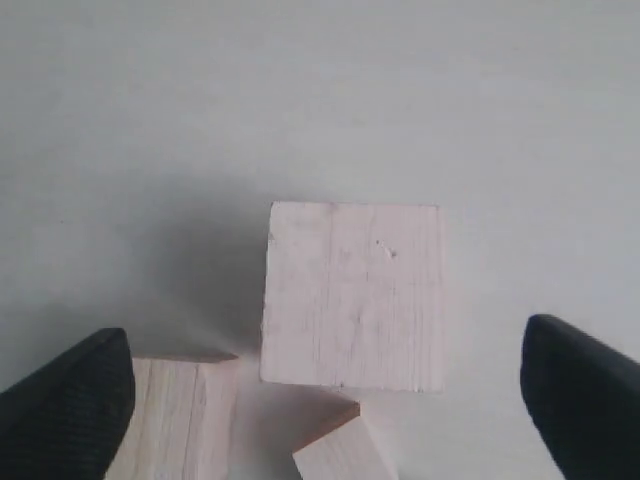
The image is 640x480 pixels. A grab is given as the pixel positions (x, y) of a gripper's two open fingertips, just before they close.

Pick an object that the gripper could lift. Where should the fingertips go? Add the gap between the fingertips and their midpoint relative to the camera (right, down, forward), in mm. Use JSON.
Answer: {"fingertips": [[262, 291], [451, 301]], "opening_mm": 90, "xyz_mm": [17, 37, 236]}

